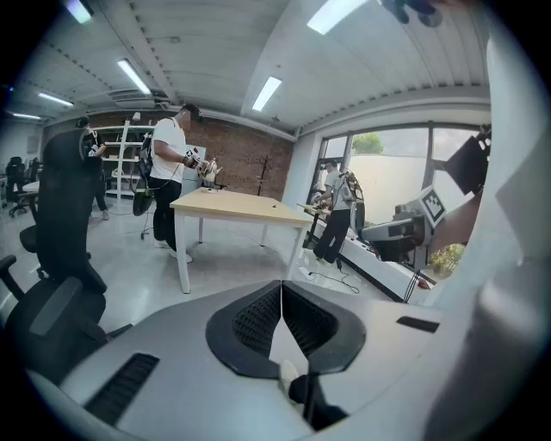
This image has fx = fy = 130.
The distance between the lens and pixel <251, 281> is 1.2 meters.
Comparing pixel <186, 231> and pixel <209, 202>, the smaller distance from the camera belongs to pixel <209, 202>.
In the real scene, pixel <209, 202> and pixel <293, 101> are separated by 2.9 meters, point to point.
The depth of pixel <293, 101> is 2.2 meters.
